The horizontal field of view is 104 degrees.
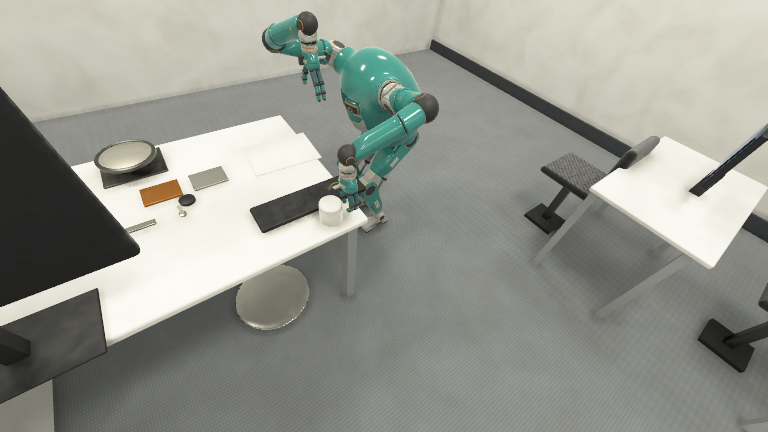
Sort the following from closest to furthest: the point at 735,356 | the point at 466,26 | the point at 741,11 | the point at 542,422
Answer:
the point at 542,422, the point at 735,356, the point at 741,11, the point at 466,26

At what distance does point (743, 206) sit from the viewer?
1.510 metres

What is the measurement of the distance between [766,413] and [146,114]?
469.7 cm

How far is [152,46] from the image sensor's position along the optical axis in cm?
261.0

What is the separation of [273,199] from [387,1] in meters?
3.498

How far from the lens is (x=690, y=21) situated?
2.323 meters

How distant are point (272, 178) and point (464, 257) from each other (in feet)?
4.364

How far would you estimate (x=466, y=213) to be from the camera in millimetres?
2291

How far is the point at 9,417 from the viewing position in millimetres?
1039

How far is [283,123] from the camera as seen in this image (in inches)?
61.04

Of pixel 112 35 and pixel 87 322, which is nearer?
pixel 87 322

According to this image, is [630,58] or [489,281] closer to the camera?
[489,281]

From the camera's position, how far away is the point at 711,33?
226.2 centimetres

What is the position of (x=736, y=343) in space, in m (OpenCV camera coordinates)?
(2.008, 0.726, 1.712)

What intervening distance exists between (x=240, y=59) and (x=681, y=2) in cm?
384.4

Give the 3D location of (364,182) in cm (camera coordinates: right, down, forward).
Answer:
(-11.2, -19.3, 173.2)

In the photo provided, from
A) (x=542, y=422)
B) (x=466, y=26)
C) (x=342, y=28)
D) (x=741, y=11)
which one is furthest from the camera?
(x=466, y=26)

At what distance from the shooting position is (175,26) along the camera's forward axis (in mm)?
2613

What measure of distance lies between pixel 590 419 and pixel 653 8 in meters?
3.105

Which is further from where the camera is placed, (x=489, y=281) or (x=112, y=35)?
(x=112, y=35)

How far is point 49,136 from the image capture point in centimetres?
239.0

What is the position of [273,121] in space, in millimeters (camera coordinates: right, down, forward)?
(-571, -488, 1553)

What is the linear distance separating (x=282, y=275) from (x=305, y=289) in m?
0.169
